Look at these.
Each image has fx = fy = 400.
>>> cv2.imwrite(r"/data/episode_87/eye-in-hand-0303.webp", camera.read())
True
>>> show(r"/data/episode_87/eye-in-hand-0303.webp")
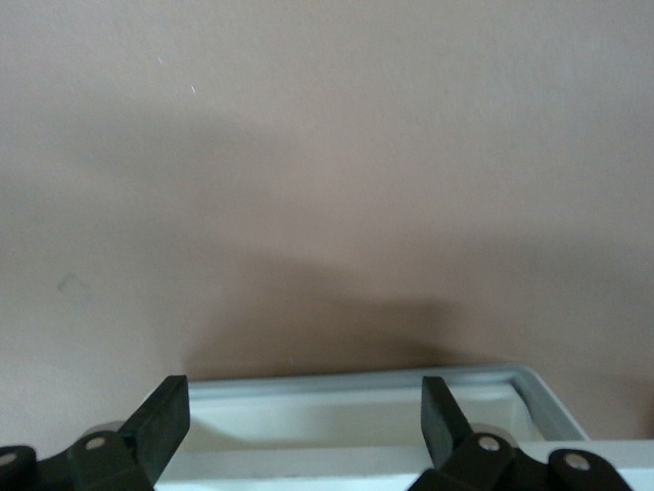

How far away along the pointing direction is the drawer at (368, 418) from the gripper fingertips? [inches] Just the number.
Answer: 4.6
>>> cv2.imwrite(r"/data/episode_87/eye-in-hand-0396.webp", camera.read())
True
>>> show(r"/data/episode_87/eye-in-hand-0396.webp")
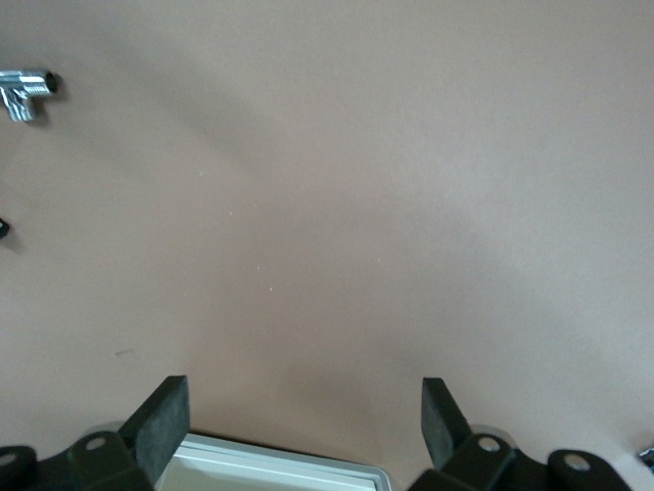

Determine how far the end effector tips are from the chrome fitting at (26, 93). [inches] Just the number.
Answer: 12.4
